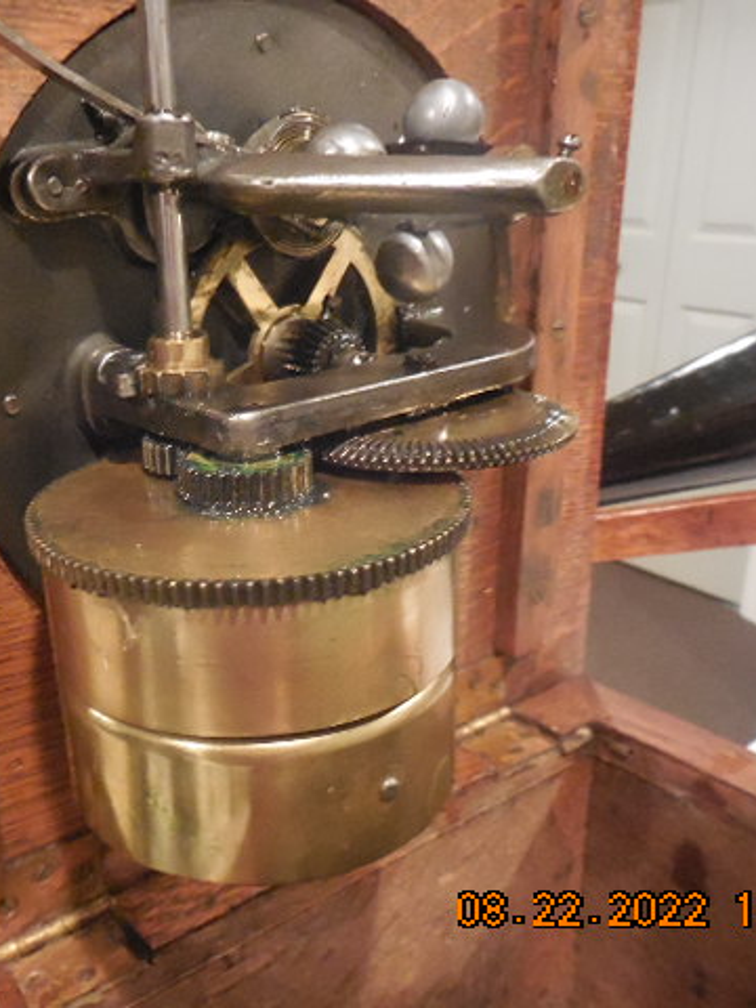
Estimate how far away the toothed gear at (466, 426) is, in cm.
22.8
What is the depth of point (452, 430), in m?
0.23
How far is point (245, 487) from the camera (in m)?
0.19
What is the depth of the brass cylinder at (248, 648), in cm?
21.0
